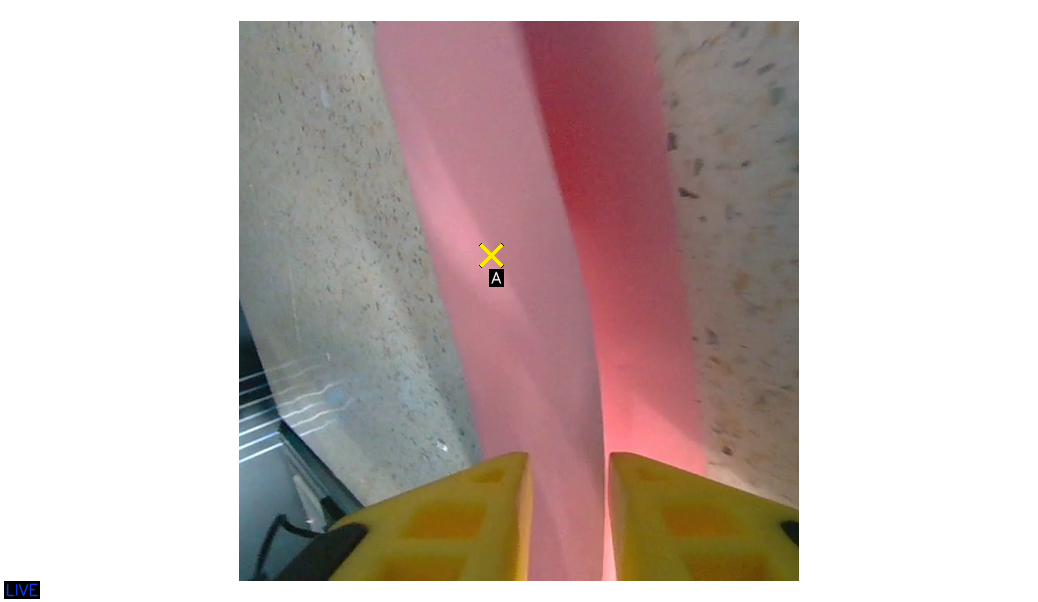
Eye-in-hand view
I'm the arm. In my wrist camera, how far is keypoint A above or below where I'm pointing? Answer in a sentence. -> It's 24 millimeters up.
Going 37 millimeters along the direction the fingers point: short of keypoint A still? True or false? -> True.
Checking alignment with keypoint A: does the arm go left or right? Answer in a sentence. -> That's left.
